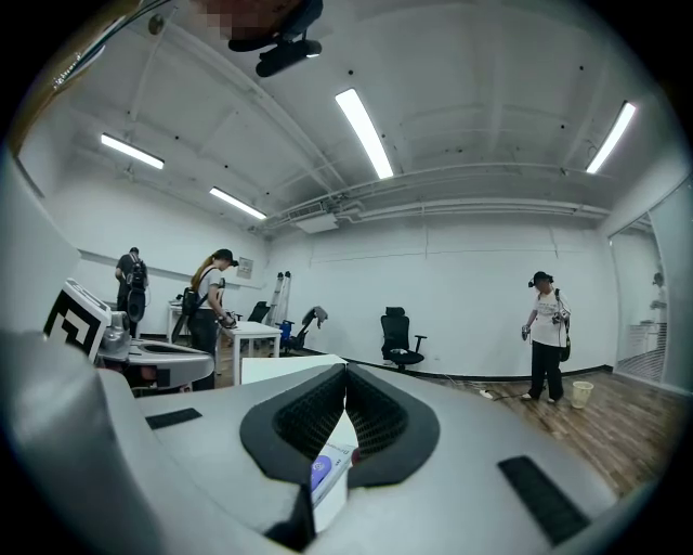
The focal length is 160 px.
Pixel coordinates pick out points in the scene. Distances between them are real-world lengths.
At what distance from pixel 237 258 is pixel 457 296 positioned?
4.647 metres

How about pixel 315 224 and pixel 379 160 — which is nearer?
pixel 379 160

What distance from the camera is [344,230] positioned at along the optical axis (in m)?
3.427

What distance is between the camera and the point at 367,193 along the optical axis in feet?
8.955

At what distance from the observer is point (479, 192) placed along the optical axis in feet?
7.295

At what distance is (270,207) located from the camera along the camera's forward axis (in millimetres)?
3392

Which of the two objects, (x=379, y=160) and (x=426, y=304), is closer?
(x=379, y=160)

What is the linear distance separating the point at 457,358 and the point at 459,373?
25.7 centimetres

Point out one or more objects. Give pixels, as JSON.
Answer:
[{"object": "pack", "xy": [325, 468]}]

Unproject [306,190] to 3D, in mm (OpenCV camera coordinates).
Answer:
(-806, -1802, 2924)

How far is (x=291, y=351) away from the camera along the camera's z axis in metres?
3.008

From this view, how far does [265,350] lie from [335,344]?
1.476m

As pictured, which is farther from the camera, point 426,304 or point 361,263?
point 361,263

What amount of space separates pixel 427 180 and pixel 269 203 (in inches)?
126.44

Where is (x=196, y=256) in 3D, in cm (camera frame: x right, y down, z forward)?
(-321.0, -53.5, 270.8)

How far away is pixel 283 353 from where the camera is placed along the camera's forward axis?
2708 millimetres

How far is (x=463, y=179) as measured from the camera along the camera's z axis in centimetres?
206.2

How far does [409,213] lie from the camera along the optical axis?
7.972ft
